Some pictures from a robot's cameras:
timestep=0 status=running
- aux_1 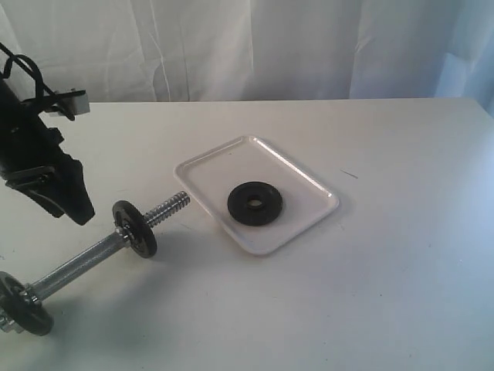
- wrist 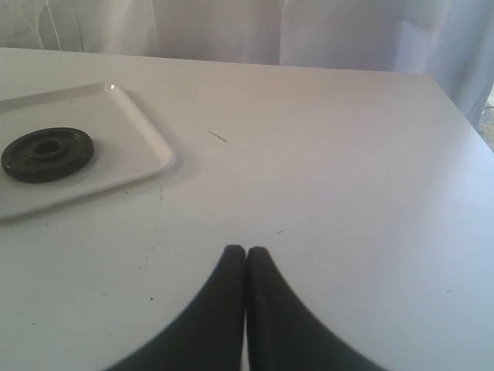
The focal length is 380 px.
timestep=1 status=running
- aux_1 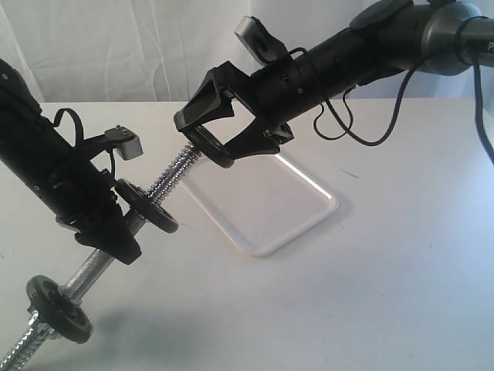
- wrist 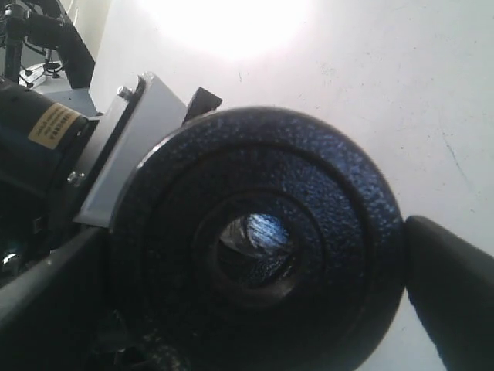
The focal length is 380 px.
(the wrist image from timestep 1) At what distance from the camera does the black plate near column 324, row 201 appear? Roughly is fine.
4 inches
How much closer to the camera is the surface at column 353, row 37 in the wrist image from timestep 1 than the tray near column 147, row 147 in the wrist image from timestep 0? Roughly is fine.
5 inches
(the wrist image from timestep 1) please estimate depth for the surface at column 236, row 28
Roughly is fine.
20 inches
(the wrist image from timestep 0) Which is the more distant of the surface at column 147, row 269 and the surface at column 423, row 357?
the surface at column 147, row 269
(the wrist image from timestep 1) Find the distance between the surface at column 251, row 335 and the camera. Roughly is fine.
4 inches
